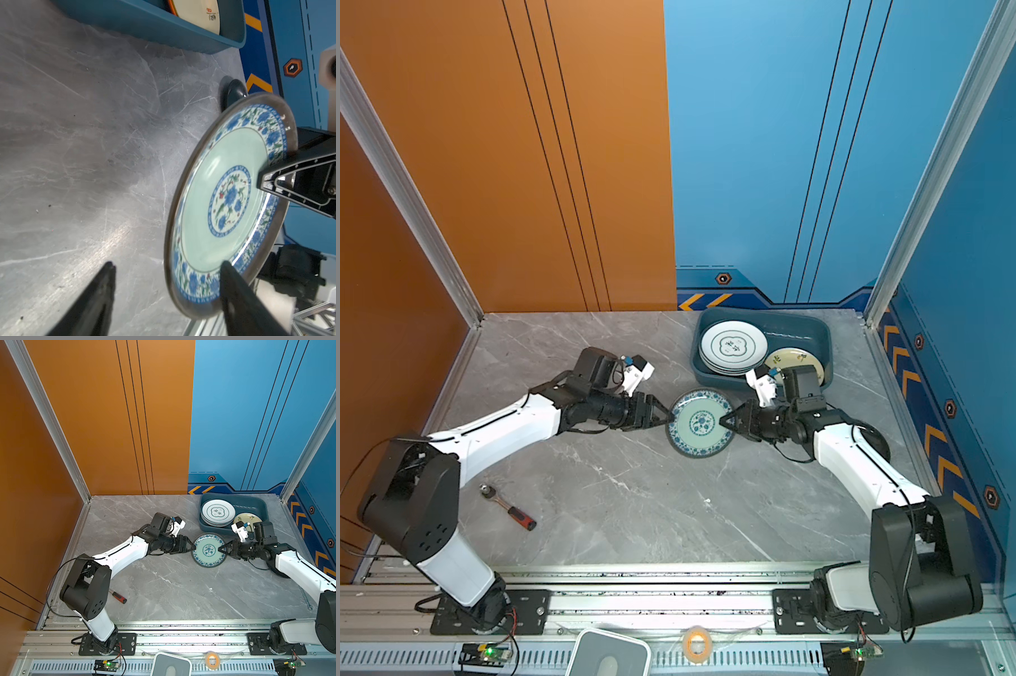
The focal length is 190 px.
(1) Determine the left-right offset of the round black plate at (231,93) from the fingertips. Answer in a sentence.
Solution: The lateral offset of the round black plate at (231,93) from the gripper fingertips is 15.3 centimetres to the right.
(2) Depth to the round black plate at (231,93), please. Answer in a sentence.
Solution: The round black plate at (231,93) sits 43.4 centimetres from the camera.
